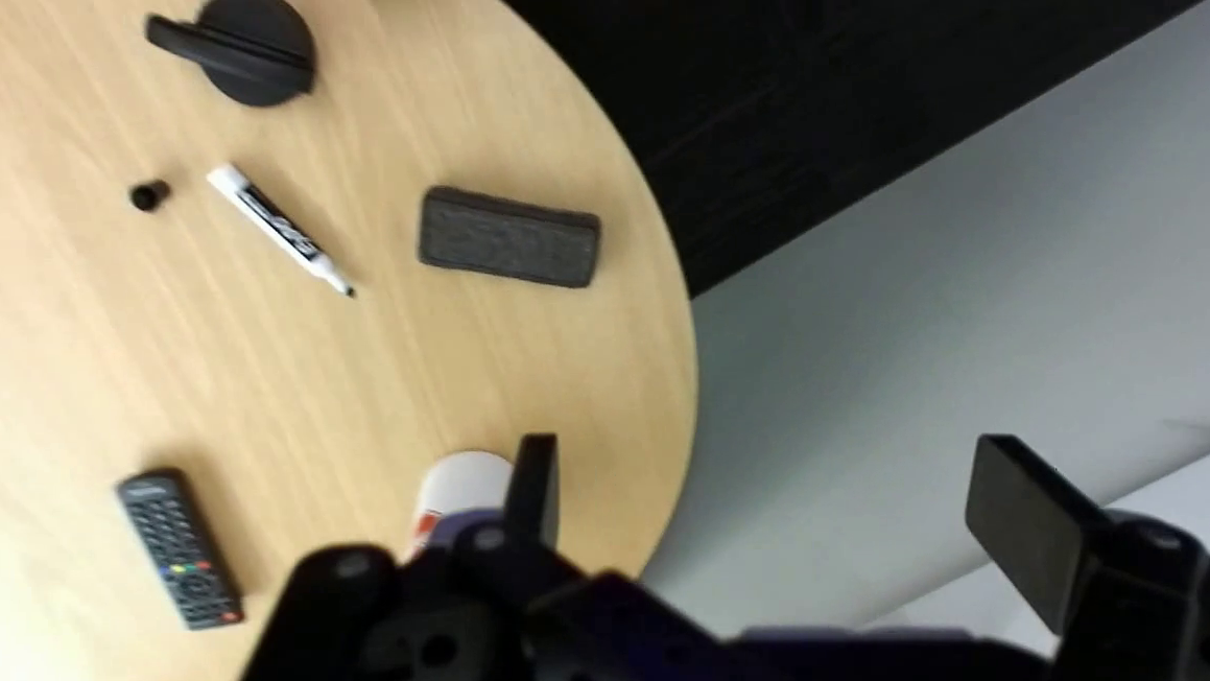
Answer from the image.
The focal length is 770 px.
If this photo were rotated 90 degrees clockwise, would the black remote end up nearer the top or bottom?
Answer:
Top
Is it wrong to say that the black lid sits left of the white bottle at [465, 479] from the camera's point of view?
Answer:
No
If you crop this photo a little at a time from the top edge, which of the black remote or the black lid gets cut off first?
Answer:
The black lid
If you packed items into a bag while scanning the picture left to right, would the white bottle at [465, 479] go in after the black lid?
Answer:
Yes
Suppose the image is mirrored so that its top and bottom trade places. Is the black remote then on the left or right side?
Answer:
Left
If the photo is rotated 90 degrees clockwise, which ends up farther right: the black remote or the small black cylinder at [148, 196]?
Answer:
The small black cylinder
